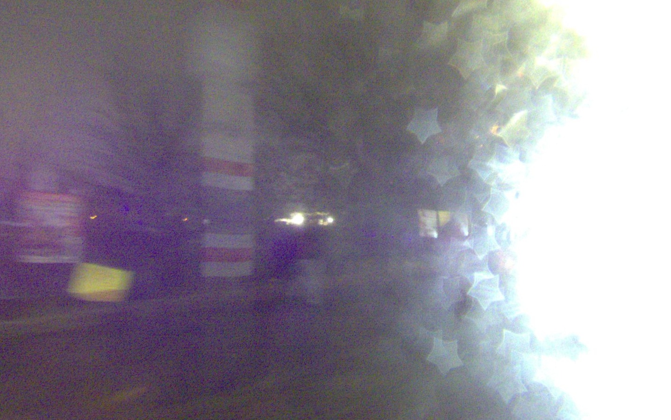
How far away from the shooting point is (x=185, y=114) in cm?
881

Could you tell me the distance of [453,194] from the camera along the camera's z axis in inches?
648

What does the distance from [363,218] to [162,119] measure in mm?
5445

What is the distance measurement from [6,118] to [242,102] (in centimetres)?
878

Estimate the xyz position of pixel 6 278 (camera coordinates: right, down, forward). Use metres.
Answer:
(-5.57, 1.13, 7.80)

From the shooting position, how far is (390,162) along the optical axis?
44.9 feet

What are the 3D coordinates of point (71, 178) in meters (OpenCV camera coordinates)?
(-4.78, -0.54, 8.39)

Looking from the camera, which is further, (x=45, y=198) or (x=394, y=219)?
(x=394, y=219)

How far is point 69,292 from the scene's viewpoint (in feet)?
27.3

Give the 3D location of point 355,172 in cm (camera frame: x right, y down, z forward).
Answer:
(60, -106, 1381)

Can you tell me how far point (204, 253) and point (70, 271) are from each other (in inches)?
100

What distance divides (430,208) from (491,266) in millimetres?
3285

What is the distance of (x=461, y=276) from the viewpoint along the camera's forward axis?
40.9 feet

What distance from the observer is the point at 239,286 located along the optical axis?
8970 millimetres

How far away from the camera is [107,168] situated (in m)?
9.81

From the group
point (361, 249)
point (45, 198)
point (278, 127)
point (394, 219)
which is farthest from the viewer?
point (278, 127)

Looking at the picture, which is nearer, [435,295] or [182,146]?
[435,295]

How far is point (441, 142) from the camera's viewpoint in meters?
13.8

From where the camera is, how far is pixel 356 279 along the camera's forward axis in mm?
10788

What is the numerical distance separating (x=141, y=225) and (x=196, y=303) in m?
3.15

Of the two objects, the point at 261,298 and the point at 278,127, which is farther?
the point at 278,127

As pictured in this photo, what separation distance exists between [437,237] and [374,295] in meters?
7.12

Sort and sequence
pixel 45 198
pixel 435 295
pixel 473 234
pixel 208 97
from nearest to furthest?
pixel 208 97 → pixel 45 198 → pixel 435 295 → pixel 473 234
